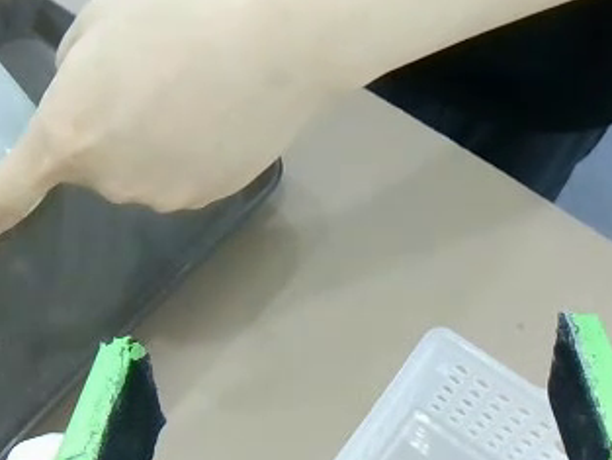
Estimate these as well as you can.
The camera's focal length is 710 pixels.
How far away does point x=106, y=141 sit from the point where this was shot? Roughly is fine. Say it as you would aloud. Two hundred thirty-seven millimetres
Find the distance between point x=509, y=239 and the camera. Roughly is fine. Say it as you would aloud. Four hundred forty millimetres
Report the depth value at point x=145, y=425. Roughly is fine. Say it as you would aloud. One hundred forty millimetres
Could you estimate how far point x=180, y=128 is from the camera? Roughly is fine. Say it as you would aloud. Two hundred forty-two millimetres
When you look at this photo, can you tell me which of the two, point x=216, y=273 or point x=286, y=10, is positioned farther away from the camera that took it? Point x=216, y=273
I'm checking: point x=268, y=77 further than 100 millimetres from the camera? Yes
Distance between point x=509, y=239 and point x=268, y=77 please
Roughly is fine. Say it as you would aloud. Two hundred fifty-two millimetres
